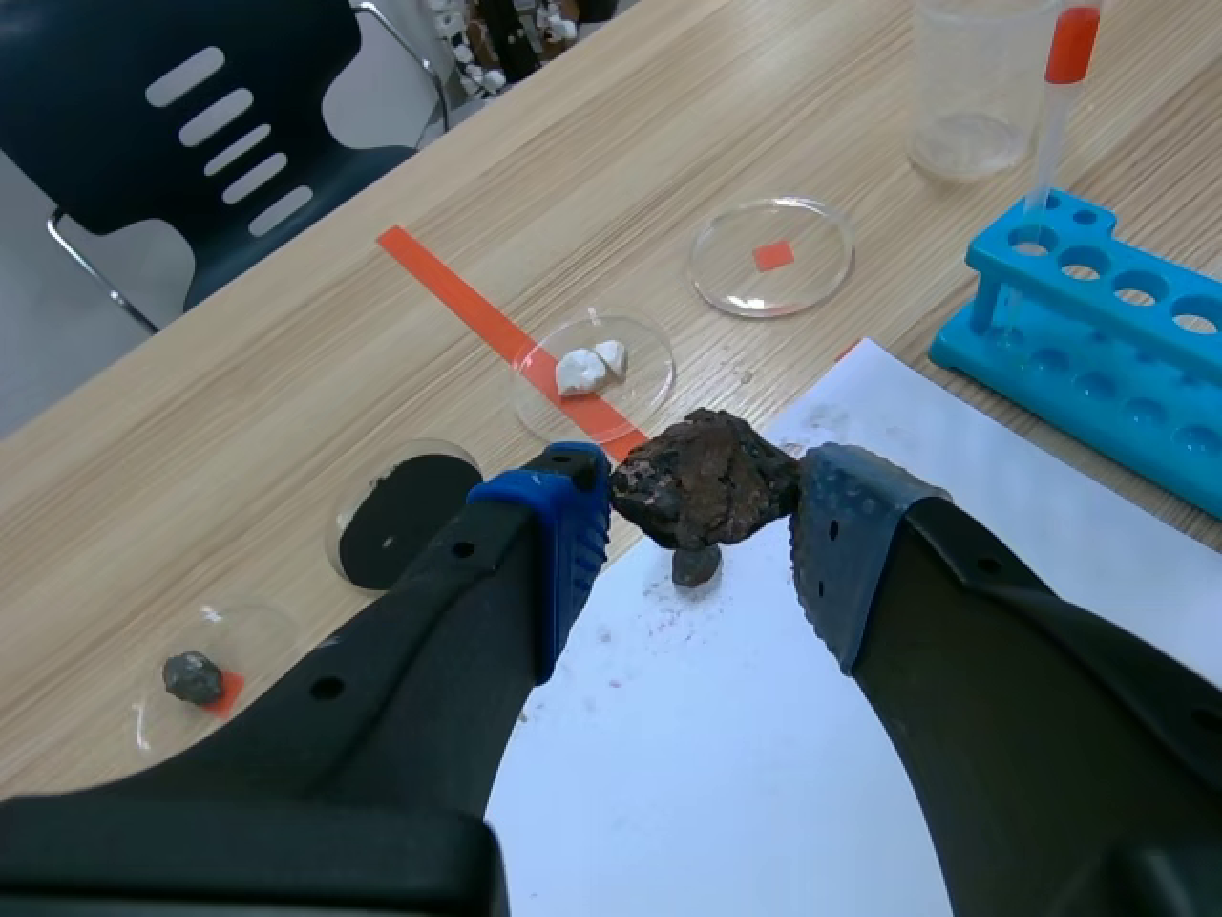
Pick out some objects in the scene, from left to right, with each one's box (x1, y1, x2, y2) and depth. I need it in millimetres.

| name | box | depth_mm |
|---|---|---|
| black chair | [0, 0, 449, 332] | 979 |
| clear petri dish | [132, 598, 306, 766] | 380 |
| small dark stone | [162, 651, 223, 705] | 354 |
| orange tape strip | [202, 671, 244, 718] | 368 |
| orange tape strip | [378, 227, 647, 462] | 407 |
| white paper sheet | [489, 342, 1222, 917] | 300 |
| clear petri dish | [512, 309, 676, 443] | 405 |
| white stone | [556, 348, 607, 397] | 409 |
| white stone | [594, 340, 628, 380] | 412 |
| small dark stone | [611, 409, 800, 550] | 142 |
| small dark stone | [672, 544, 722, 588] | 330 |
| clear petri dish | [689, 197, 853, 317] | 437 |
| orange tape strip | [752, 241, 796, 273] | 439 |
| clear plastic cup | [909, 0, 1064, 181] | 388 |
| blue test tube rack | [930, 189, 1222, 518] | 340 |
| test tube | [999, 0, 1102, 329] | 257 |

